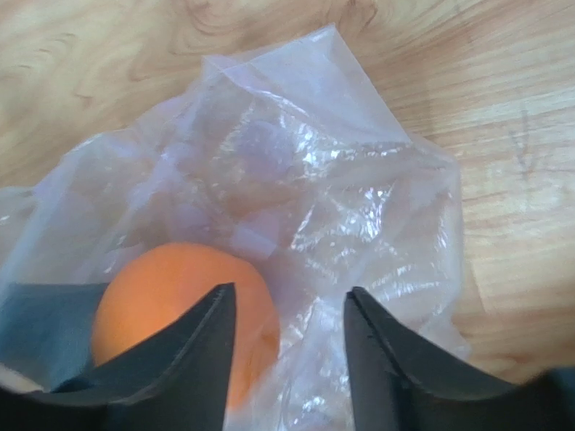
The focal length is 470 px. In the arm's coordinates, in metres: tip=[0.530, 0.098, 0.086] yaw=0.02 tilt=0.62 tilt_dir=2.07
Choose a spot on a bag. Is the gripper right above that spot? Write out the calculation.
Bag: at (343, 199)
Spot straight below the gripper: (329, 238)
Gap right in the picture ≈ 0.005 m
Gap up in the picture ≈ 0.017 m
Picture right, in the arm's axes = (cos(yaw), sin(yaw)) = (cos(0.02), sin(0.02)) = (1.000, 0.020)
Picture up, in the arm's axes = (-sin(yaw), cos(yaw)) = (-0.020, 1.000)
Move = gap right · picture right + gap up · picture up = 0.005 · (1.000, 0.020) + 0.017 · (-0.020, 1.000) = (0.005, 0.017) m
Target = tip + move = (0.530, 0.098) + (0.005, 0.017) = (0.535, 0.115) m
Length of the move = √(0.005² + 0.017²) = 0.018 m
Lined up (within 0.02 m)? 0.018 < 0.02, so yes
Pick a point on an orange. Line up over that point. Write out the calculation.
Orange: at (157, 297)
Spot straight below the gripper: (329, 238)
Gap right in the picture ≈ -0.051 m
Gap up in the picture ≈ -0.010 m
Picture right, in the arm's axes = (cos(yaw), sin(yaw)) = (cos(0.02), sin(0.02)) = (1.000, 0.020)
Picture up, in the arm's axes = (-sin(yaw), cos(yaw)) = (-0.020, 1.000)
Move = gap right · picture right + gap up · picture up = -0.051 · (1.000, 0.020) + (-0.010) · (-0.020, 1.000) = (-0.051, -0.011) m
Target = tip + move = (0.530, 0.098) + (-0.051, -0.011) = (0.479, 0.087) m
Length of the move = √((-0.051)² + (-0.011)²) = 0.052 m
Lined up before the move (within 0.02 m)? 0.052 ≥ 0.02, so no
